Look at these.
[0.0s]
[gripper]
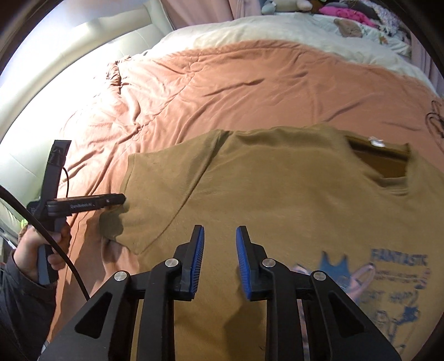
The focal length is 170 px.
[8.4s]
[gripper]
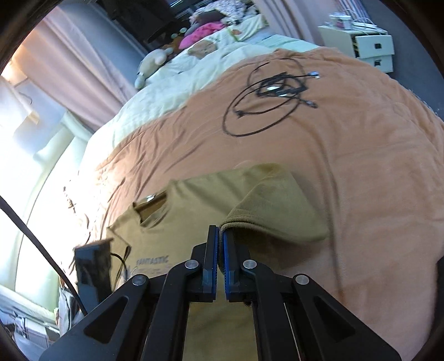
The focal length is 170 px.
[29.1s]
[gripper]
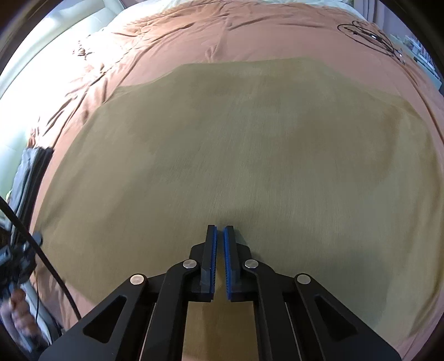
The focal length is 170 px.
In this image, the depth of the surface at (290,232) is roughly 11.8 cm.
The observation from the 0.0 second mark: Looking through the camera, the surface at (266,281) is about 6.8 cm away.
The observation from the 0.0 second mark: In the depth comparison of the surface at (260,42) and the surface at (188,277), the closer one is the surface at (188,277).
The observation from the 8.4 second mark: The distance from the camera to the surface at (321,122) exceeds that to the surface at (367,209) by 9.1 cm.
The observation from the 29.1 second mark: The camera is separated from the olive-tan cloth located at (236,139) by 15.5 cm.
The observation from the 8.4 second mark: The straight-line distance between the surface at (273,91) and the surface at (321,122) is 16.4 cm.
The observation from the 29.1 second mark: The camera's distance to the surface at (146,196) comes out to 15.5 cm.
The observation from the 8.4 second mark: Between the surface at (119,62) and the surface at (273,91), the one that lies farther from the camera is the surface at (119,62).
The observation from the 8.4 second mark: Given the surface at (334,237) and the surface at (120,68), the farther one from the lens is the surface at (120,68).
